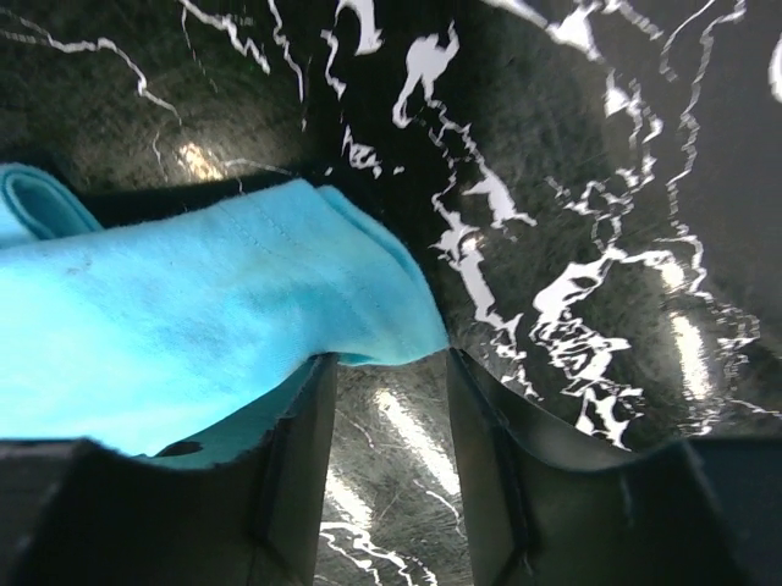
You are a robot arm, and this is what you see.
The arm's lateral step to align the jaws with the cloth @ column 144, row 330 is 6.7 centimetres to the left.
